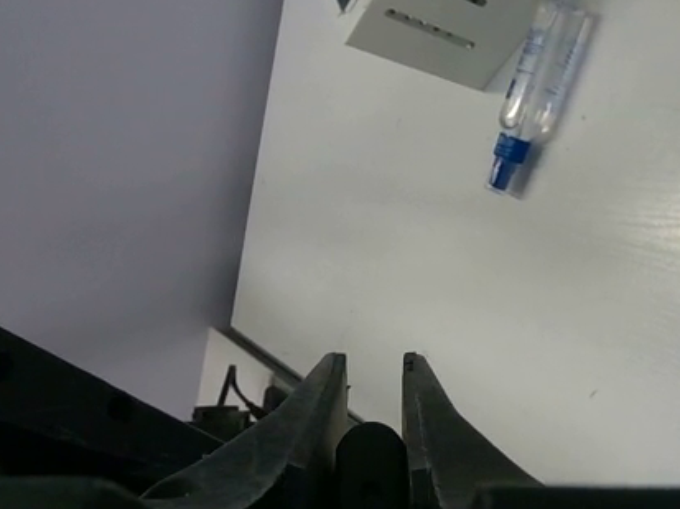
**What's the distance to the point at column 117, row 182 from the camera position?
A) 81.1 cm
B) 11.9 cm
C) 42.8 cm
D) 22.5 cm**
A

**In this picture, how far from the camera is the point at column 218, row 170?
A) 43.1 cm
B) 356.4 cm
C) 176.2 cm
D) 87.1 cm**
D

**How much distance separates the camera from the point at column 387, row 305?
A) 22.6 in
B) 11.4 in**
A

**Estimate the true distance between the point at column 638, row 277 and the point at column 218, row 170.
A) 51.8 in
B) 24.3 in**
B

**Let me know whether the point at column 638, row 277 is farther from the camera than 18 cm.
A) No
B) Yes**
B

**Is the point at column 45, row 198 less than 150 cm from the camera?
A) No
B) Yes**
B

